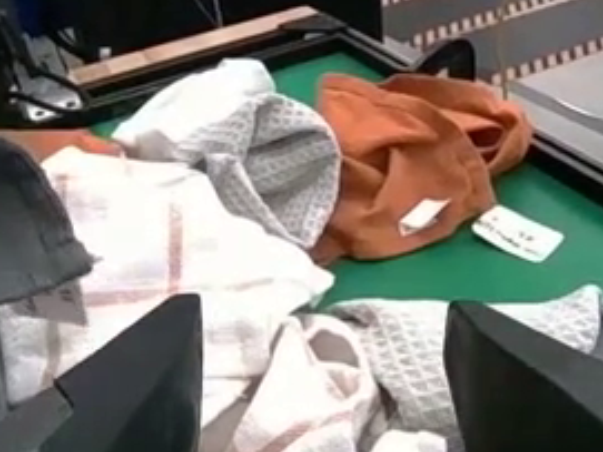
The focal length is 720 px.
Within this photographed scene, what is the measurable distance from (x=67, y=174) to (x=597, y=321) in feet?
0.86

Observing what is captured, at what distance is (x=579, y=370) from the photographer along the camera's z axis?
0.265 feet

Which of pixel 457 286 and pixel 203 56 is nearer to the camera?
pixel 457 286

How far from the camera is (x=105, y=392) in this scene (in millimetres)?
72

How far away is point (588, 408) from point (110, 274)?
280mm

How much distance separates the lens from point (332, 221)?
1.547 ft

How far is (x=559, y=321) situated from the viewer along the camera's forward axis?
13.41 inches

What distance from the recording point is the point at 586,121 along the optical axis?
2.38m

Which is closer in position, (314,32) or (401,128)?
(401,128)

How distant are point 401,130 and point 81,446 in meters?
0.45

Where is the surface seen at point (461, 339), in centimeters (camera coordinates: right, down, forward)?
(2.2, 1.5, 10.1)

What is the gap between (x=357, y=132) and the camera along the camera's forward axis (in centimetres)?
48.9

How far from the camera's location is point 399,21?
3.33m

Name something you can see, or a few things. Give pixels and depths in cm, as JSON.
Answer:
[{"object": "white tag", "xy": [423, 214], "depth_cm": 47.7}]

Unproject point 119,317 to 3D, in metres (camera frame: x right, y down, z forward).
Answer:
(-0.081, 0.040, 0.319)

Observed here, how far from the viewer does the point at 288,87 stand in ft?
2.36

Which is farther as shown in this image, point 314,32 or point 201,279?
point 314,32

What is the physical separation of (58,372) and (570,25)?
313.0 cm
